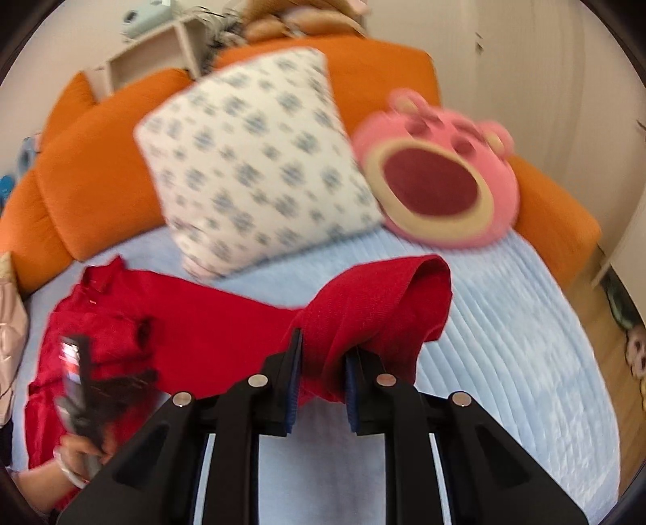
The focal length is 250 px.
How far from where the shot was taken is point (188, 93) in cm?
30.5

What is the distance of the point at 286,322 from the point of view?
343mm

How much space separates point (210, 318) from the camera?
36.0cm

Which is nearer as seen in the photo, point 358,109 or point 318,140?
point 318,140

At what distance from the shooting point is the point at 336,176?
1.240 ft

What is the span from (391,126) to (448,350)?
356 millimetres

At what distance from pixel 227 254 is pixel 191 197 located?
11.5 cm

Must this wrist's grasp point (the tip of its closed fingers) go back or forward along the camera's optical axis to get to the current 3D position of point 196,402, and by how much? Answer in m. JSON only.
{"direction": "back", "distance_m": 0.066}

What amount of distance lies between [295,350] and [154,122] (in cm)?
48.6

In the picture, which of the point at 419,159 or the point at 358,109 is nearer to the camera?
the point at 419,159

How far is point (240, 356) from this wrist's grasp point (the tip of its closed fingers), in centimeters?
23.0

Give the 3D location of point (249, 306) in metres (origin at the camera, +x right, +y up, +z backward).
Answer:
(-0.115, -0.058, -0.371)

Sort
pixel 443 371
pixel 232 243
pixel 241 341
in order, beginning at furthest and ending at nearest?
pixel 232 243 > pixel 241 341 > pixel 443 371

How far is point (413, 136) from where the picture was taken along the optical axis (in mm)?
334

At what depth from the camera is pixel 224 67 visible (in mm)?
388

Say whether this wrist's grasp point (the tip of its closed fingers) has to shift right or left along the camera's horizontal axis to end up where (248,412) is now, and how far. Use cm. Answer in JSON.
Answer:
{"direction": "left", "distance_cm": 2.2}

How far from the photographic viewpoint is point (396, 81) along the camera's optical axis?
1.394 ft

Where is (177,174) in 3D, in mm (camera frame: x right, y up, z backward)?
(-243, 158, -341)

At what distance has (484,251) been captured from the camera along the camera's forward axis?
1.240 feet

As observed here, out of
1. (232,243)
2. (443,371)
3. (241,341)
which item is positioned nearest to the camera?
(443,371)

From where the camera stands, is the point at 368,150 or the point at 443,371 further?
the point at 368,150

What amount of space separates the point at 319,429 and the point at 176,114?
1.702 feet

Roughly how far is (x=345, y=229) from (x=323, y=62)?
34.1cm

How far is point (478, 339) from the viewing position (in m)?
0.276

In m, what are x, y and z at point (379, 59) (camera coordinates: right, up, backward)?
(0.128, 0.477, -0.405)

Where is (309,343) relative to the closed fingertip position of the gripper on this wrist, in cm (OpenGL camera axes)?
(-0.7, 0.4, 2.3)

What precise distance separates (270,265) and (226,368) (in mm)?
208
